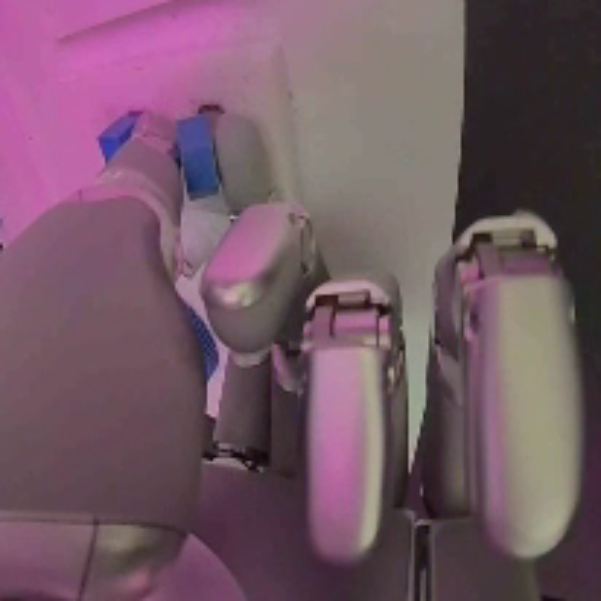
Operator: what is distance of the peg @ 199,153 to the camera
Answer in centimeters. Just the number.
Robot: 11.5
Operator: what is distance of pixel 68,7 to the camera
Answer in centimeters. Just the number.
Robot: 11.6
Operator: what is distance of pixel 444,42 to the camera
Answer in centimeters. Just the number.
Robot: 9.4
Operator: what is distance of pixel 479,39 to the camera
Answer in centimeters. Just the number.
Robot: 9.0
